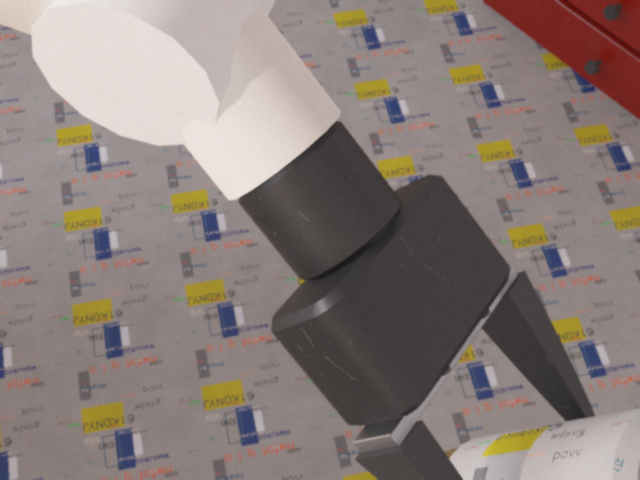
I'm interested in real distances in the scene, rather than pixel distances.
(1) Please give distance of point (269, 205) from point (128, 50).
Solution: Around 2.9 inches
(2) what depth is point (269, 205) at
Solution: Around 14.3 inches
(3) For this image, is the camera closer to point (6, 177) or not, when compared with point (255, 157)? Write 1 for yes and 0 for no.
Solution: 0
(4) Where along the depth axis is point (413, 319), counting from the camera?
Solution: Around 14.4 inches
(5) the depth at point (128, 50)?
Solution: Around 13.1 inches
(6) Let me check the distance from point (255, 157) to point (304, 270).
Solution: Around 1.9 inches
(7) Where along the depth axis is point (304, 270), counting from the camera?
Solution: Around 14.7 inches
(8) Can you estimate how far point (288, 67) is from point (6, 177)?
Solution: Around 58.2 inches
